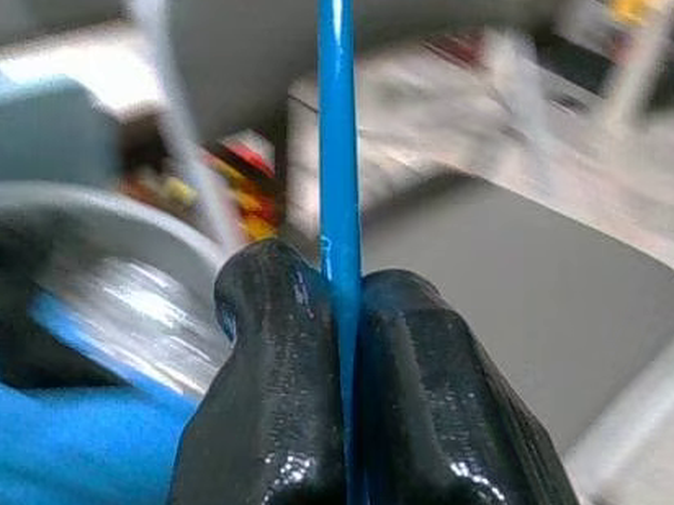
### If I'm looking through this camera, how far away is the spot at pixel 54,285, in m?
0.381 m

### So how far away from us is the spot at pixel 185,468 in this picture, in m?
0.062 m

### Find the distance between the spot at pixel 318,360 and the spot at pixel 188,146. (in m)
0.476 m

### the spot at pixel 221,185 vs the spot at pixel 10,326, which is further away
the spot at pixel 221,185

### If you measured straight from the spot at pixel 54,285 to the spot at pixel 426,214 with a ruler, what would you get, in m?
0.520 m

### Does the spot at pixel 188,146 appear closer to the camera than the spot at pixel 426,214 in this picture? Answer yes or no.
yes

